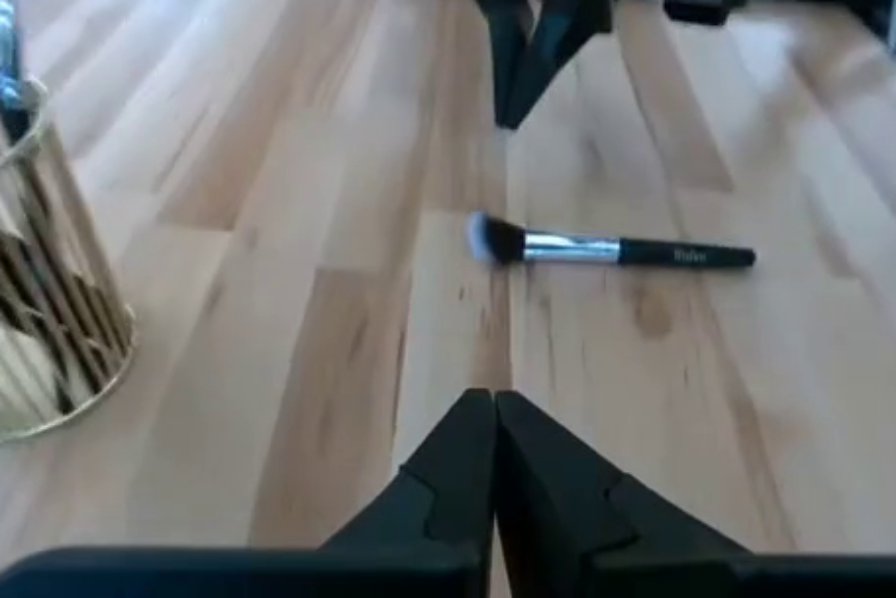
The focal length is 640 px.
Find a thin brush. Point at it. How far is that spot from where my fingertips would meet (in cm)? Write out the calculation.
Where the fingertips would meet: at (502, 426), depth ≈ 11.0 cm
Thin brush: at (506, 242), depth ≈ 29.5 cm
Ahead = object depth - fingertip depth = 29.5 - 11.0 = 18.5 cm
Right of the fingertips ≈ 1.9 cm
Down from the fingertips ≈ -5.3 cm
Straight-line distance = sqrt(ahead^2 + right^2 + down^2) = sqrt(18.5^2 + 1.9^2 + (-5.3)^2) = 19.3 cm
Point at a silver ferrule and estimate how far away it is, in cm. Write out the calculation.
Position in the image: (549, 248)
Edge pixels: (526, 245), (618, 249)
Span in pixels = sqrt((618 - 526)^2 + (249 - 245)^2) = 92 px
Real span ≈ 4.4 cm
Distance from the camera = focal length * real span / span in pixels = 640 * 4.4 / 92 = 30.6 cm
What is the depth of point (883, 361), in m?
0.28
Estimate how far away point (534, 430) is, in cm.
8.8
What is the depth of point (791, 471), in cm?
23.5
